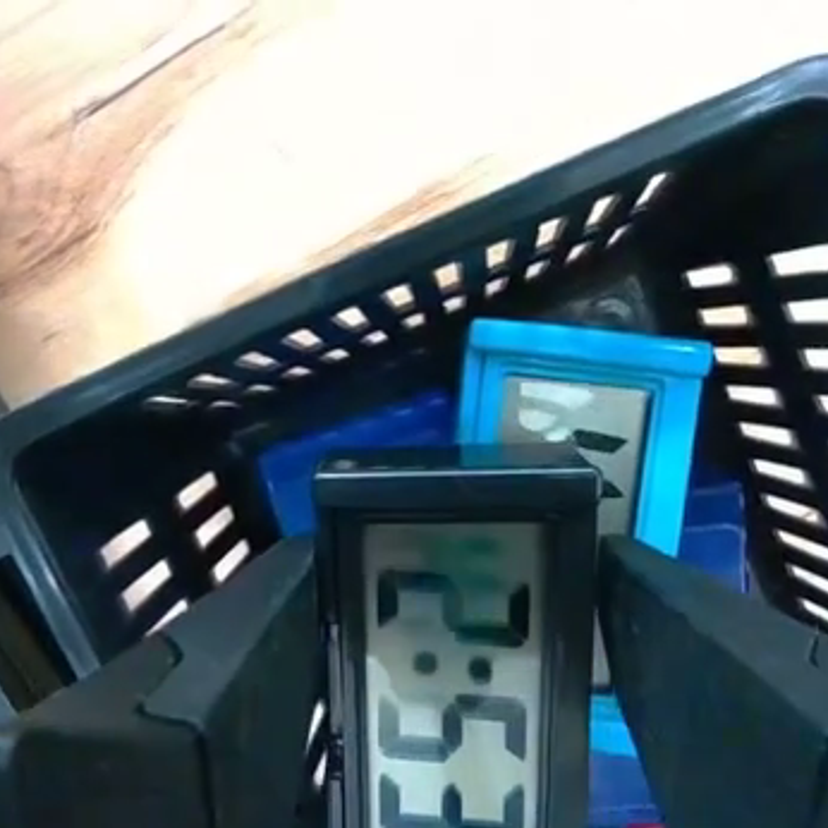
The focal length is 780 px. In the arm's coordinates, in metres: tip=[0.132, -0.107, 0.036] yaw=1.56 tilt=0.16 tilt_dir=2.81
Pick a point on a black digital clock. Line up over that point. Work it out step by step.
Black digital clock: pixel (455, 647)
Spot straight below the gripper: (454, 572)
Error right in the picture ≈ -0.002 m
Error up in the picture ≈ -0.004 m
Picture right, in the arm's axes = (cos(yaw), sin(yaw)) = (cos(1.56), sin(1.56)) = (0.011, 1.000)
Picture up, in the arm's axes = (-sin(yaw), cos(yaw)) = (-1.000, 0.011)
Move = error right · picture right + error up · picture up = -0.002 · (0.011, 1.000) + (-0.004) · (-1.000, 0.011) = (0.004, -0.002) m
New position = tip + move = (0.132, -0.107) + (0.004, -0.002) = (0.136, -0.109) m
Length of the move = √(0.004² + (-0.002)²) = 0.004 m
Lined up already (within 0.02 m)? 0.004 < 0.02, so yes
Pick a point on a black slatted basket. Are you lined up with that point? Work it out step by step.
Black slatted basket: pixel (810, 312)
Spot straight below the gripper: (454, 572)
Error right in the picture ≈ 0.046 m
Error up in the picture ≈ 0.035 m
Picture right, in the arm's axes = (cos(yaw), sin(yaw)) = (cos(1.56), sin(1.56)) = (0.011, 1.000)
Picture up, in the arm's axes = (-sin(yaw), cos(yaw)) = (-1.000, 0.011)
Move = error right · picture right + error up · picture up = 0.046 · (0.011, 1.000) + 0.035 · (-1.000, 0.011) = (-0.034, 0.046) m
New position = tip + move = (0.132, -0.107) + (-0.034, 0.046) = (0.098, -0.061) m
Length of the move = √((-0.034)² + 0.046²) = 0.057 m
Lined up (within 0.02 m)? 0.057 ≥ 0.02, so no
